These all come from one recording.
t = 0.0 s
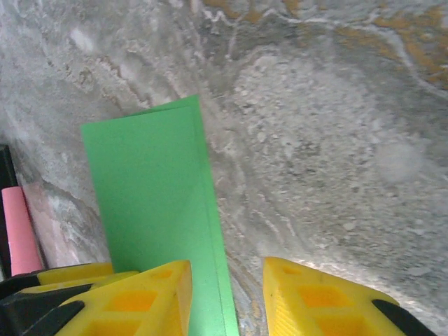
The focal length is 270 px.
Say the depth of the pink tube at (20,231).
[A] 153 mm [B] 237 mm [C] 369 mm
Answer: [C] 369 mm
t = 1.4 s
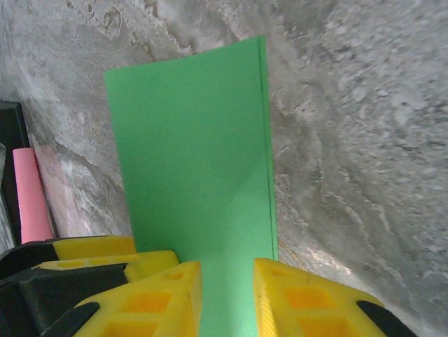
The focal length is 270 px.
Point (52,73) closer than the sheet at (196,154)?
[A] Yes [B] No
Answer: [B] No
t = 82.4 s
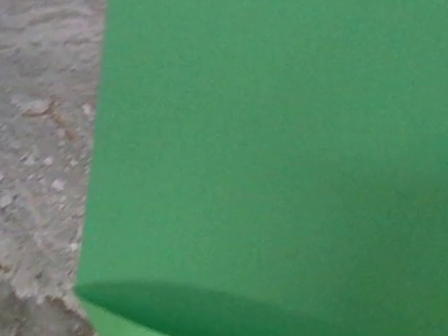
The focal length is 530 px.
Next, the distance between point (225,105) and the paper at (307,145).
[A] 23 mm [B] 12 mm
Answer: [A] 23 mm
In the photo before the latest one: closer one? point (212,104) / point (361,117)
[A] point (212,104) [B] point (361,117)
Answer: [B] point (361,117)
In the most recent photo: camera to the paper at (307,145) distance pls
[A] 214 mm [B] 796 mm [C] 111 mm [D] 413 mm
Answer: [C] 111 mm
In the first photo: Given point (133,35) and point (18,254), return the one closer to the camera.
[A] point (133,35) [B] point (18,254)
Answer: [A] point (133,35)
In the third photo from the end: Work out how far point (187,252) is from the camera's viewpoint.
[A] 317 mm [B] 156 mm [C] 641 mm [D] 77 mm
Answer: [B] 156 mm
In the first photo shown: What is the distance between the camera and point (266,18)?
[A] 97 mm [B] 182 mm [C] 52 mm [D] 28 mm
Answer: [A] 97 mm
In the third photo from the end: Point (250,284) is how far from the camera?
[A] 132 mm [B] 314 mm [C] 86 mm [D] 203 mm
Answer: [A] 132 mm
